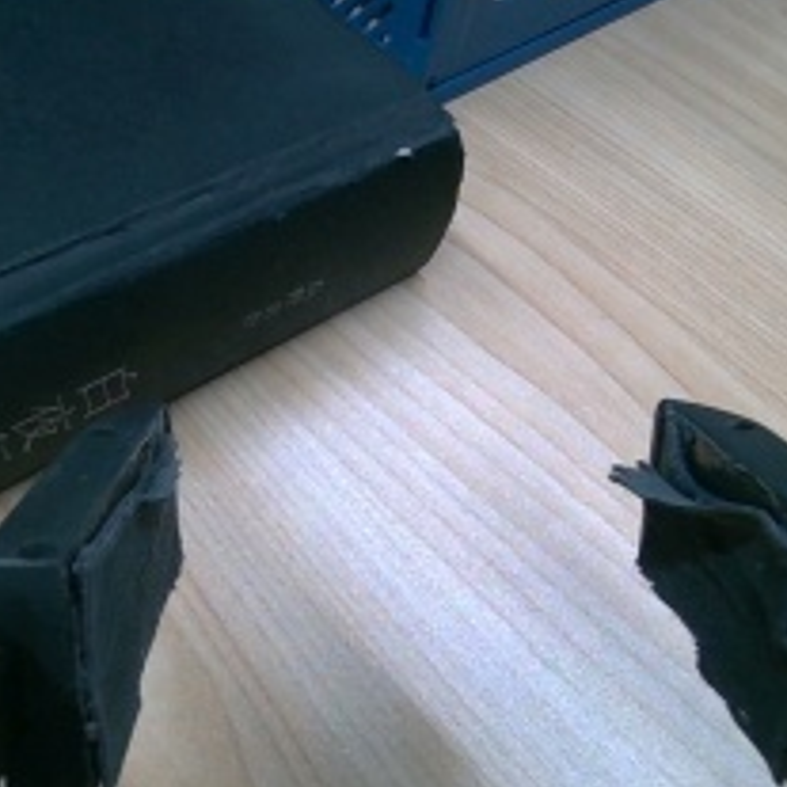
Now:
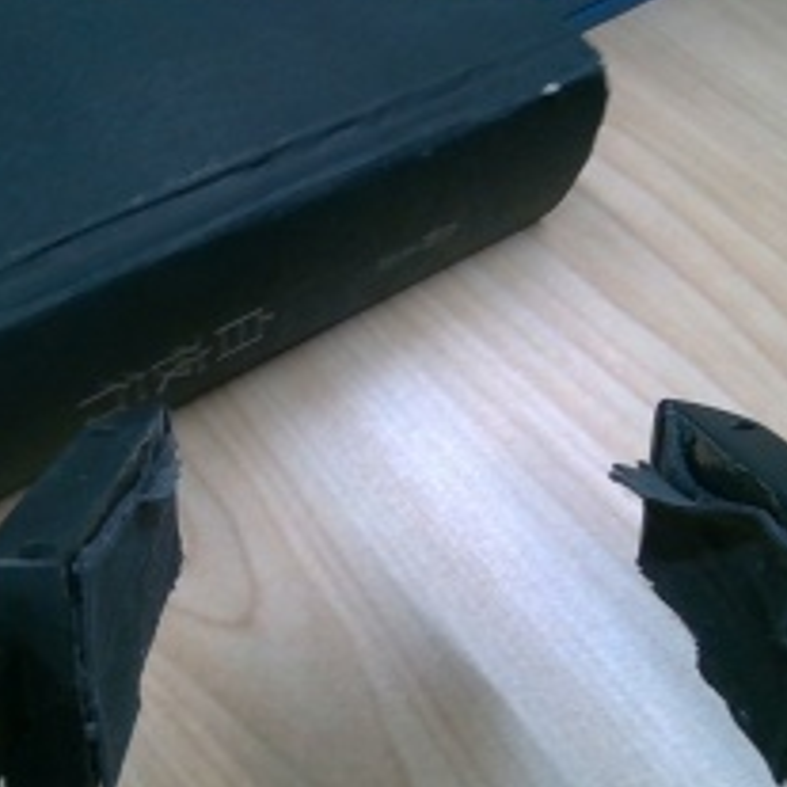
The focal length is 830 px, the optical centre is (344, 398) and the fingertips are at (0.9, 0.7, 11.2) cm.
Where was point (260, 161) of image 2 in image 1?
[114, 229]
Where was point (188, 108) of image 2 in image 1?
[47, 180]
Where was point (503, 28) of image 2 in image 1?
[360, 96]
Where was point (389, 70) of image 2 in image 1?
[247, 139]
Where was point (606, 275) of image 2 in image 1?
[480, 324]
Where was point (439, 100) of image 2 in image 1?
[294, 166]
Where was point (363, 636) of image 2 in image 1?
[231, 685]
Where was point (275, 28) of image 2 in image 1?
[138, 102]
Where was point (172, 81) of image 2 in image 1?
[34, 155]
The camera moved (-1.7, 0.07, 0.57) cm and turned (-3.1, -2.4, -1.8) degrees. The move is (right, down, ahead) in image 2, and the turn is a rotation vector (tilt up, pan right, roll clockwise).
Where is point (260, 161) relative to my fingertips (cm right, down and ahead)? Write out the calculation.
In image 1: (114, 229)
Lens distortion: small
Without the rotation = (114, 229) rotated by (3.1, 2.4, 1.8) degrees = (154, 177)
Shift in x = 154 - 260 = -106 px
Pixels from centre = 154 - 344 = -190 px
Depth = (focal length * move right - pixels from centre * move ahead) / shift = (830 * (-1.7) - (-190) * 0.57) / (-106) = (-1411 - (-108.3)) / (-106) = -1302.7 / (-106) = 12.3 cm
Right of the camera = (x - centre x) * depth / focal length = (260 - 344) * 12.3 / 830 = -1.2 cm
Down from the camera = (y - centre y) * depth / focal length = (161 - 398) * 12.3 / 830 = -3.5 cm
From the fingertips = (right, down, depth) - fingertips = (-1.2, -3.5, 12.3) - (0.9, 0.7, 11.2) = (-2.1, -4.2, 1.1) cm
Between the fingers? no
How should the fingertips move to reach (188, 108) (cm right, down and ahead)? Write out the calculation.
In image 1: (47, 180)
Lens distortion: small
Without the rotation = (47, 180) rotated by (3.1, 2.4, 1.8) degrees = (89, 126)
Shift in x = 89 - 188 = -99 px
Pixels from centre = 89 - 344 = -255 px
Depth = (focal length * move right - pixels from centre * move ahead) / shift = (830 * (-1.7) - (-255) * 0.57) / (-99) = (-1411 - (-145.35)) / (-99) = -1265.65 / (-99) = 12.8 cm
Right of the camera = (x - centre x) * depth / focal length = (188 - 344) * 12.8 / 830 = -2.4 cm
Down from the camera = (y - centre y) * depth / focal length = (108 - 398) * 12.8 / 830 = -4.5 cm
From the fingertips = (right, down, depth) - fingertips = (-2.4, -4.5, 12.8) - (0.9, 0.7, 11.2) = (-3.3, -5.2, 1.6) cm
Between the fingers? no
